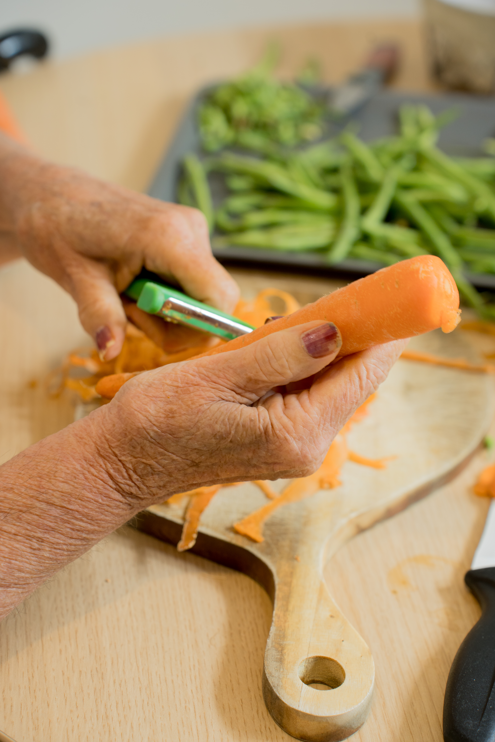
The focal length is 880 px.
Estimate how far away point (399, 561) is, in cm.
56.6
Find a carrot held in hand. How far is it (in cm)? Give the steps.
Position in the image: (369, 308)
Opposite edges: (96, 386), (456, 288)
Span in pixels = √((456 - 96)² + (386 - 288)²) = 373 px
True span ≈ 19.2 cm
Distance = focal length · true span / span in pixels = 880 · 19.2 / 373 = 45.3 cm
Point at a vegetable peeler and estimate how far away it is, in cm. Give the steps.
Position in the image: (183, 308)
Opposite edges: (128, 286), (246, 334)
Span in pixels = √((246 - 128)² + (334 - 286)²) = 127 px
True span ≈ 7.8 cm
Distance = focal length · true span / span in pixels = 880 · 7.8 / 127 = 54.0 cm
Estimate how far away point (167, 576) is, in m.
0.55
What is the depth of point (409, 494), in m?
0.59
